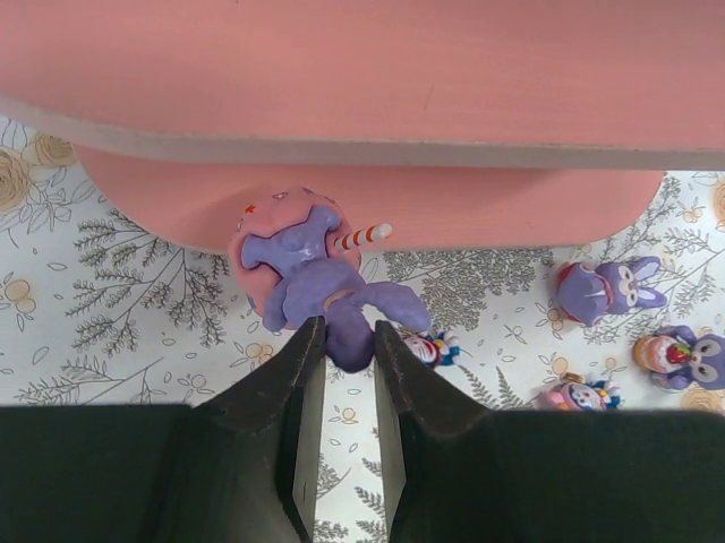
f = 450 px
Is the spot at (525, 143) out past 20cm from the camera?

no

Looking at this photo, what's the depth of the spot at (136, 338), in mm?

260mm

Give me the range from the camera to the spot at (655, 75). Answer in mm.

113mm

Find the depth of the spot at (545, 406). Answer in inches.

12.2in

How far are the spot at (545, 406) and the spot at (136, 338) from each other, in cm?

27.2cm

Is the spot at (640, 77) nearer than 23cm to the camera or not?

yes

